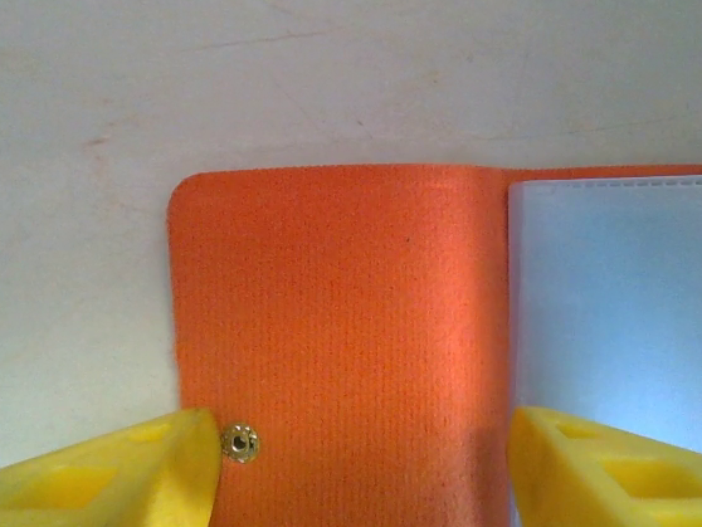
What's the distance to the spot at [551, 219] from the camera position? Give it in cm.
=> Approximately 10.8 centimeters.
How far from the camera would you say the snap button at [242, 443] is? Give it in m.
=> Approximately 0.096 meters.
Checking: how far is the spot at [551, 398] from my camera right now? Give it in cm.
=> Approximately 10.7 centimeters.
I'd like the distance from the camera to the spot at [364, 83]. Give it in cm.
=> Approximately 10.6 centimeters.
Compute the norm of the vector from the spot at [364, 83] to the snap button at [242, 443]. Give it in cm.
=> Approximately 7.8 centimeters.
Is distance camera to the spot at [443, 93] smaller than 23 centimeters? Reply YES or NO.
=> YES.
